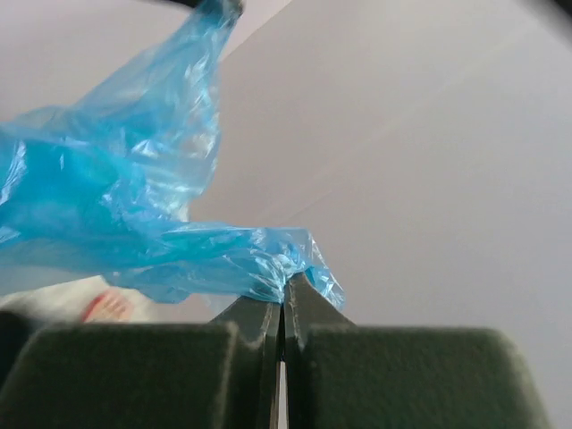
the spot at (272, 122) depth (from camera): 30.8 in
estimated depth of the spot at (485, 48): 25.4 in
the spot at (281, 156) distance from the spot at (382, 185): 9.0 in
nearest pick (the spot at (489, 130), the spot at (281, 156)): The spot at (489, 130)
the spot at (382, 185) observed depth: 26.4 in
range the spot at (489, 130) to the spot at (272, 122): 16.9 in
